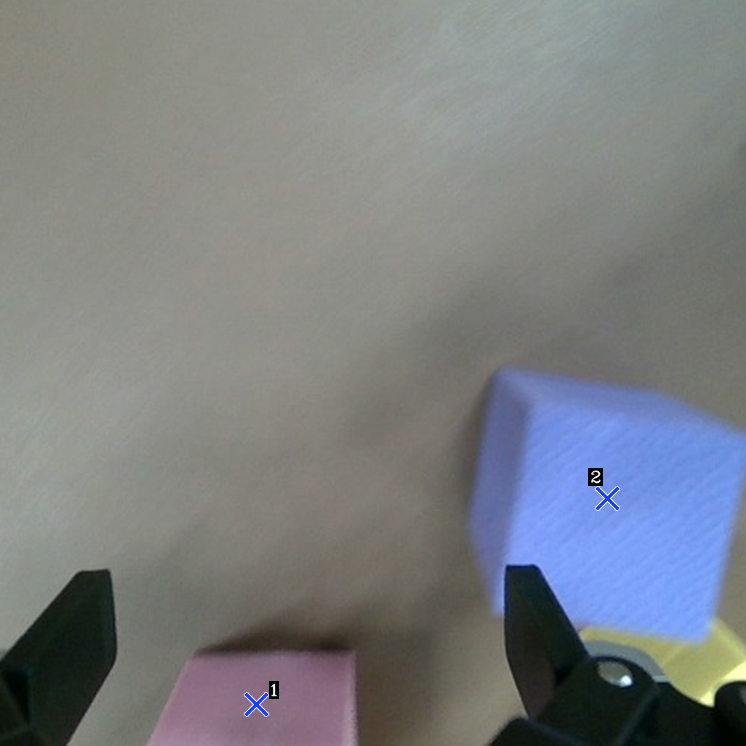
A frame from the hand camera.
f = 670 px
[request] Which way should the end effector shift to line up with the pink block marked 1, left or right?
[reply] left
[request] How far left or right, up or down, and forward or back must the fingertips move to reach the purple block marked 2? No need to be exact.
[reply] Move 8 centimeters to the right, 1 centimeter up and 2 centimeters forward.
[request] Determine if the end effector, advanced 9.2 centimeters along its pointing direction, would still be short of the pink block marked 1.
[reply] No.
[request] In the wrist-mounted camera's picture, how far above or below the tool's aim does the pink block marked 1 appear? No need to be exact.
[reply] Just 7 centimeters down.
